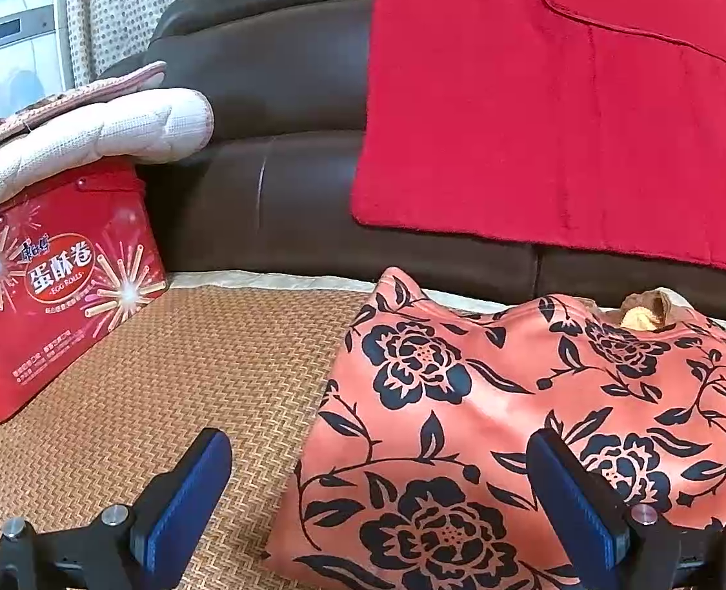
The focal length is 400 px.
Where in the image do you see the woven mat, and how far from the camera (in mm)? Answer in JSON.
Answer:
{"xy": [151, 396], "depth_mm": 297}

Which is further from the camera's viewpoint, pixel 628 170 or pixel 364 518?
pixel 628 170

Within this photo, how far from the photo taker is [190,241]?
52.0 cm

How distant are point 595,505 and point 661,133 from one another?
0.497 metres

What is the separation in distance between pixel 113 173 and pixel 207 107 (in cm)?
14.5

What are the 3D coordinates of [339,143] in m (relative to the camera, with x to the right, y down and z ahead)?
(-0.030, -0.186, 0.464)

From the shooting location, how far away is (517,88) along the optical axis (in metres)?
0.404

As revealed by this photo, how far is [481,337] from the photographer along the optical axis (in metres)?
0.293

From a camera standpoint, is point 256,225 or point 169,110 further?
point 256,225

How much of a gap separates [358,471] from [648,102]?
0.523 metres

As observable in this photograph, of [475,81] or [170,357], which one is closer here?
[170,357]

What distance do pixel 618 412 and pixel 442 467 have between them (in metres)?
0.116

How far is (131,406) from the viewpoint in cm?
28.6

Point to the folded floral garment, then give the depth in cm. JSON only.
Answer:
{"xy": [496, 417], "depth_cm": 22.5}

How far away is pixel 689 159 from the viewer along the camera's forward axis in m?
0.348

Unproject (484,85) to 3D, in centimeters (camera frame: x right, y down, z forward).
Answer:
(14.2, -25.3, 41.3)

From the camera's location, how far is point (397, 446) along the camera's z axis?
0.719 ft

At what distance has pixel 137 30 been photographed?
740 mm

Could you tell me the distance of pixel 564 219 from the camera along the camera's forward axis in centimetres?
39.9
